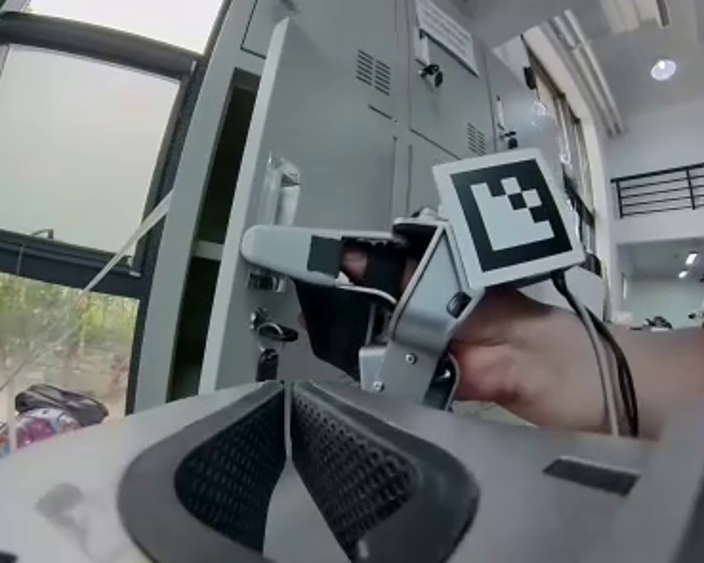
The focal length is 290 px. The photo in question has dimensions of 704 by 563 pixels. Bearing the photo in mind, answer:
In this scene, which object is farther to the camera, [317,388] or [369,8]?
[369,8]

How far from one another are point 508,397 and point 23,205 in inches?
50.49

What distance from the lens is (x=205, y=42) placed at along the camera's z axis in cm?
82.3

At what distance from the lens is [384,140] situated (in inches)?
15.85

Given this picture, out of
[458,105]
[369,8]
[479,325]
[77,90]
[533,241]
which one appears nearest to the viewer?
[533,241]

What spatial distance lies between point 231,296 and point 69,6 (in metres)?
1.505

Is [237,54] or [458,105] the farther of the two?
[458,105]

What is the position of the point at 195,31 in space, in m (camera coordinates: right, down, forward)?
(-0.600, -1.045, 0.806)

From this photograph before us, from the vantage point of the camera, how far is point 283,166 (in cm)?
21.4

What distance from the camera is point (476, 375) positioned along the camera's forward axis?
16.0cm

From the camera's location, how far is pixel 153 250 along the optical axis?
2.460 feet

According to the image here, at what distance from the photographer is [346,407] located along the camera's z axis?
0.095m

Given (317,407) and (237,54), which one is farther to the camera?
(237,54)

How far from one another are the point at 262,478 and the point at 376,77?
19.68 inches

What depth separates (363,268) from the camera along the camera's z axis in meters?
0.164

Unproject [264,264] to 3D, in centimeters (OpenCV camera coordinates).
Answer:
(-5.5, -1.0, 17.7)

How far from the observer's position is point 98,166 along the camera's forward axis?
0.691m

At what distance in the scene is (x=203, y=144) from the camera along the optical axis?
0.247 meters

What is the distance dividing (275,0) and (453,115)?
1.266ft

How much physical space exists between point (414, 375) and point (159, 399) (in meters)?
0.241

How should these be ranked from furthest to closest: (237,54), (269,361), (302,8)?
1. (302,8)
2. (237,54)
3. (269,361)

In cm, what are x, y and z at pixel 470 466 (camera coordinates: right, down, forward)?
(2.9, 4.3, 6.4)

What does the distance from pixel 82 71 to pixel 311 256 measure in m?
1.276
